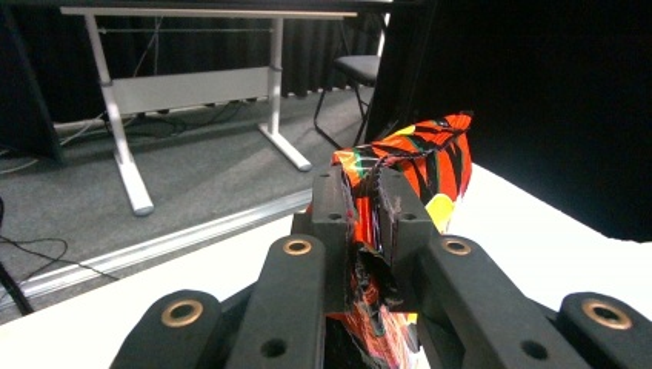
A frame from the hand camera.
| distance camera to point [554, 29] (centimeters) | 108 |
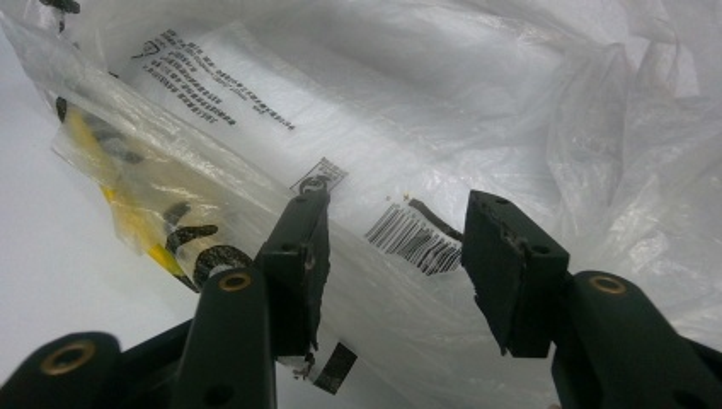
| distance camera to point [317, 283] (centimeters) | 8 |
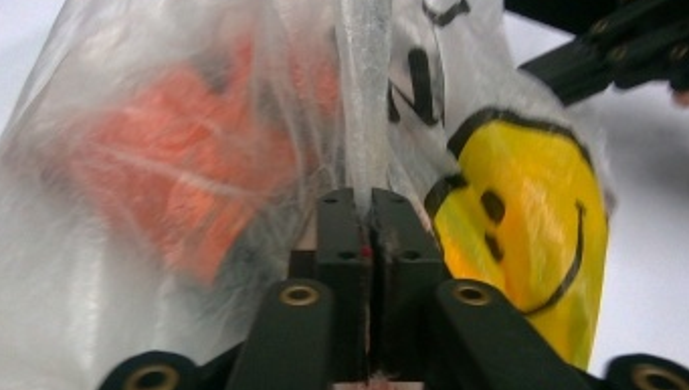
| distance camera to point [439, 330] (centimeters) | 7 |
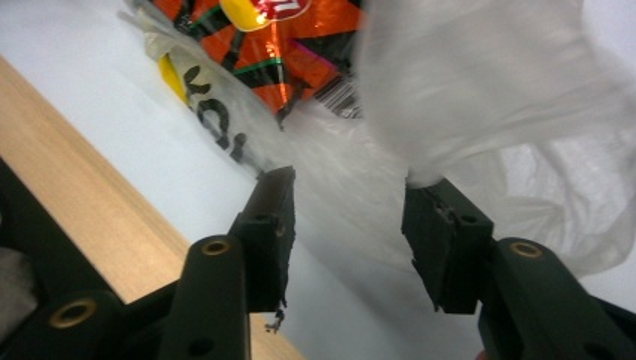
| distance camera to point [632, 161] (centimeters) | 15 |
